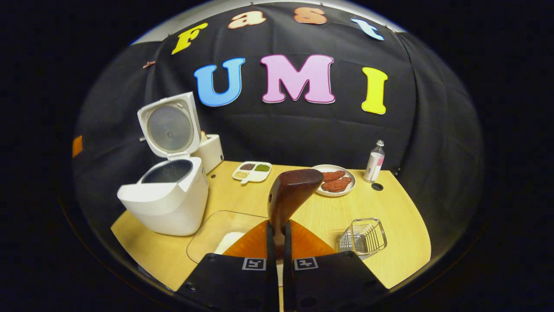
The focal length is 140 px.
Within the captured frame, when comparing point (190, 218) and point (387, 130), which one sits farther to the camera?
point (387, 130)

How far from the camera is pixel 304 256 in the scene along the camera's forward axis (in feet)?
0.217

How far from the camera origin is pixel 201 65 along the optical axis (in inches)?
21.18

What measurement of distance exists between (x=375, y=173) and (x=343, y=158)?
0.267 meters

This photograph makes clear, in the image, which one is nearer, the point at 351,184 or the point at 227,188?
the point at 351,184

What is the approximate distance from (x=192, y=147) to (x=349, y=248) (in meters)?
0.579

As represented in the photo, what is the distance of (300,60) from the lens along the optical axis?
0.512m

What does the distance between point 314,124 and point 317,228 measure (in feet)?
1.773

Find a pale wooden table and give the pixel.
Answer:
(389, 243)

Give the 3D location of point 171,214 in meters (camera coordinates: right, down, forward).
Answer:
(-0.239, 0.141, 0.224)

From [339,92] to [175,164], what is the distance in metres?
0.801

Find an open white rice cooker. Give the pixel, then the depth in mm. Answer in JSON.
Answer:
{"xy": [167, 203], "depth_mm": 213}

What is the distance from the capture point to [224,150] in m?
0.823

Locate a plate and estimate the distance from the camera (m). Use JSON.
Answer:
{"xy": [333, 193], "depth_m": 0.434}

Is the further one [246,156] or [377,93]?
[246,156]

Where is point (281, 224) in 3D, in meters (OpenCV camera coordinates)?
(0.004, 0.062, 0.107)

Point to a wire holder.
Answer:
(363,236)

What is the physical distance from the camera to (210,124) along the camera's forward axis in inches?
29.28

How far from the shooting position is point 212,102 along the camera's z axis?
2.217 ft

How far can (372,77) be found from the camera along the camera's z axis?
0.472 metres

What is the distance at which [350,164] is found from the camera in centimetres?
72.0

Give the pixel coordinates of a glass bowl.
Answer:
(216,229)
